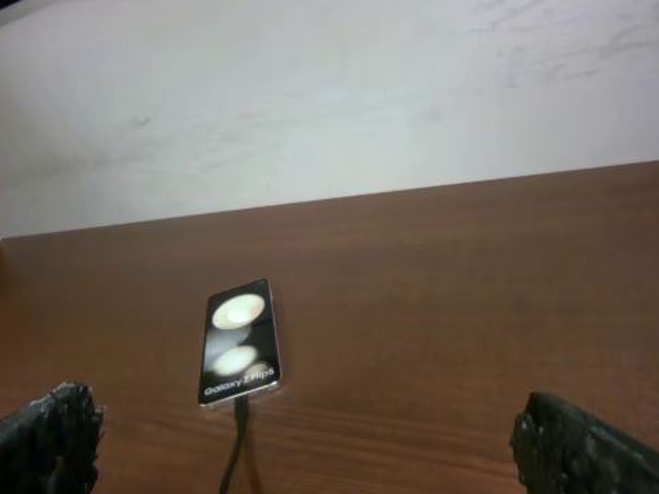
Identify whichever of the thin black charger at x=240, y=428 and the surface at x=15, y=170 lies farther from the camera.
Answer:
the surface at x=15, y=170
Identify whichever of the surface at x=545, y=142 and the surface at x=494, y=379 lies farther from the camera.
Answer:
the surface at x=545, y=142
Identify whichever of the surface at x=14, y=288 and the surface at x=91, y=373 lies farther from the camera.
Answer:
the surface at x=14, y=288
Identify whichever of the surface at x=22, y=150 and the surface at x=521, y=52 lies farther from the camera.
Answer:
the surface at x=22, y=150
